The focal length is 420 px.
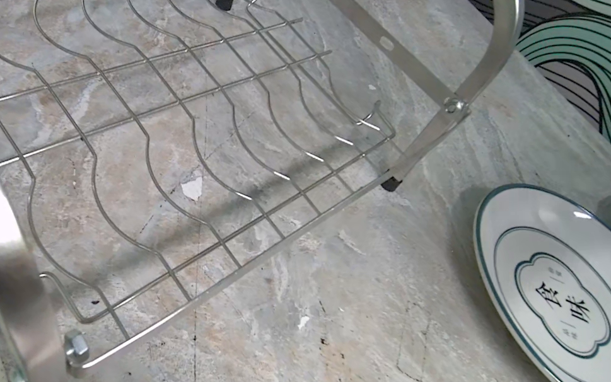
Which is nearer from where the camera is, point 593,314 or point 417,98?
point 593,314

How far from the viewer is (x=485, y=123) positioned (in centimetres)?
53.4

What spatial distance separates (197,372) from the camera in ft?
0.707

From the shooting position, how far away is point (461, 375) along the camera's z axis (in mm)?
307

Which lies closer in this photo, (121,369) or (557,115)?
(121,369)

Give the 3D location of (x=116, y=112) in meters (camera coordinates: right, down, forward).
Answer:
(-0.137, -0.054, 0.294)

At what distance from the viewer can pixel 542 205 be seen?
454 mm

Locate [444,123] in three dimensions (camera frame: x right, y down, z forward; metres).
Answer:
(0.089, -0.040, 0.336)

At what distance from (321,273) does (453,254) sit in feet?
0.431

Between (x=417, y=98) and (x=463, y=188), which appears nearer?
(x=463, y=188)

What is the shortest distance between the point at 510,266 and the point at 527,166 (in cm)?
15.2

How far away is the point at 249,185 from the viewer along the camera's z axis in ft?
1.034

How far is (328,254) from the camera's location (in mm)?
313

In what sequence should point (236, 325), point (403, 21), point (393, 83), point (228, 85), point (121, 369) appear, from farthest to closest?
1. point (403, 21)
2. point (393, 83)
3. point (228, 85)
4. point (236, 325)
5. point (121, 369)

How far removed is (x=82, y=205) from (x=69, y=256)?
3.5cm

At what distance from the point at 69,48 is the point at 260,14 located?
0.208 meters

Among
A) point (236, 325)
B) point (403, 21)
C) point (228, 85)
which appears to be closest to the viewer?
point (236, 325)

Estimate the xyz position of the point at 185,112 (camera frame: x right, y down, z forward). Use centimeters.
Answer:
(-9.4, -5.6, 32.7)

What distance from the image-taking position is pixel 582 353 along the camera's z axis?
0.380m

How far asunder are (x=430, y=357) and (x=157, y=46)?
30.6cm

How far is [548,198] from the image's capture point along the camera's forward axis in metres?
0.453

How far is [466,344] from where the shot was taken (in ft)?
1.072

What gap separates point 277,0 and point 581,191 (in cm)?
37.2
